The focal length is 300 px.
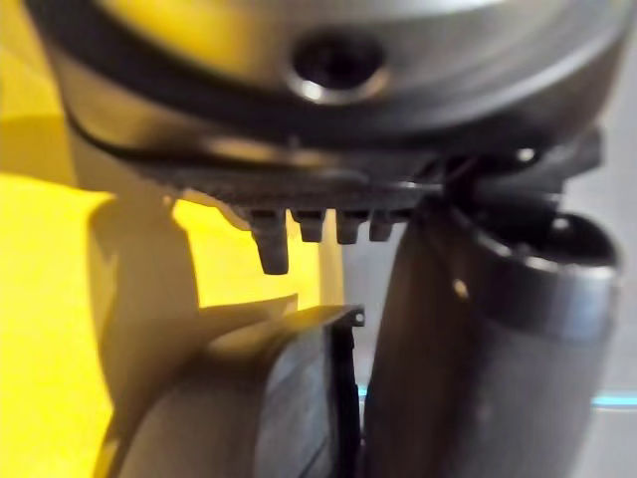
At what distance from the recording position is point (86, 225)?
0.08m

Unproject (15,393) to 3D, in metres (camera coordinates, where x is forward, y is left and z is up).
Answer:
(0.065, 0.071, -0.031)

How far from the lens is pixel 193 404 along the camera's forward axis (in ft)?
0.28

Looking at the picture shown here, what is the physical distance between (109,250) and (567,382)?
4.29 inches

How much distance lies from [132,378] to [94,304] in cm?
2.6

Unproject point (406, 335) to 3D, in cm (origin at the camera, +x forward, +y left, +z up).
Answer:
(6.4, -1.6, -1.7)

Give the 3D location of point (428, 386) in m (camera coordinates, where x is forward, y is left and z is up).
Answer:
(0.061, -0.020, -0.027)

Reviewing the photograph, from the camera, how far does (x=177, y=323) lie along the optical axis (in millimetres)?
111

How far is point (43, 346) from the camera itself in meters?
0.07

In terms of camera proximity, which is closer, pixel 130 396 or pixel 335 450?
pixel 130 396

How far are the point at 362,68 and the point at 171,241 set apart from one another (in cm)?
9.4

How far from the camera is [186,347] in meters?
0.12

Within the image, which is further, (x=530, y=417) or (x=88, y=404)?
(x=88, y=404)

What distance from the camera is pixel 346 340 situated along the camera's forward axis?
0.495 feet

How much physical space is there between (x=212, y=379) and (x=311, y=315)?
5.1 centimetres

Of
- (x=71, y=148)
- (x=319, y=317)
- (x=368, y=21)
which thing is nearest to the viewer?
(x=368, y=21)

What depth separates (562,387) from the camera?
48mm

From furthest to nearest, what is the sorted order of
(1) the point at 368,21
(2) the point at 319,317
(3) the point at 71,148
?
(2) the point at 319,317
(3) the point at 71,148
(1) the point at 368,21

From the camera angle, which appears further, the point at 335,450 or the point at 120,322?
the point at 335,450

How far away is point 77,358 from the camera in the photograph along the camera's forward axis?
7.7 centimetres

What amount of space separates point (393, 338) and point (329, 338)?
6.4 centimetres

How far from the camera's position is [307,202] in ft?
0.23

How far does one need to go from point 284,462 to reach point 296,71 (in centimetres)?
9.9
